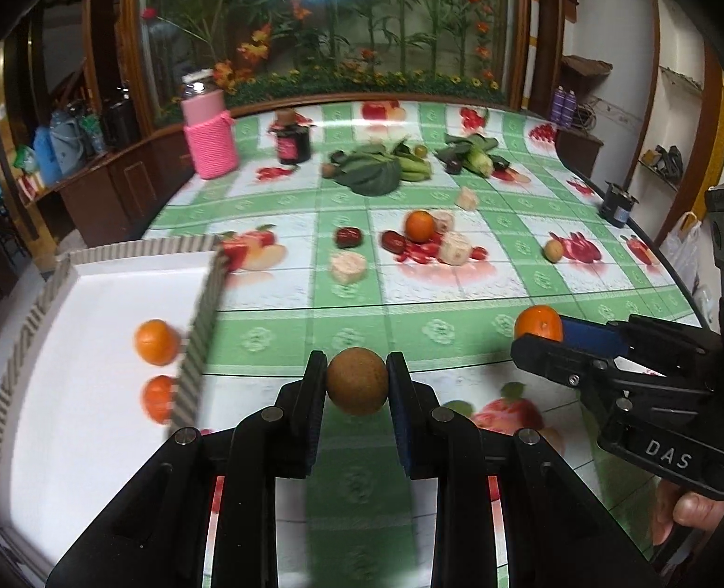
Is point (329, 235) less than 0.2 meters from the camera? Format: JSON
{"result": false}

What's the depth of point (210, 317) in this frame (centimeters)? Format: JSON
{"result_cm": 20.3}

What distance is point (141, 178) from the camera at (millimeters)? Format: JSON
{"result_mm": 995}

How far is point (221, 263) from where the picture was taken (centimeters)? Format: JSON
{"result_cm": 22.9}

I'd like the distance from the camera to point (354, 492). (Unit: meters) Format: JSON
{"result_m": 0.132}

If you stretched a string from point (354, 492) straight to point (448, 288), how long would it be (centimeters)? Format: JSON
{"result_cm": 17.4}

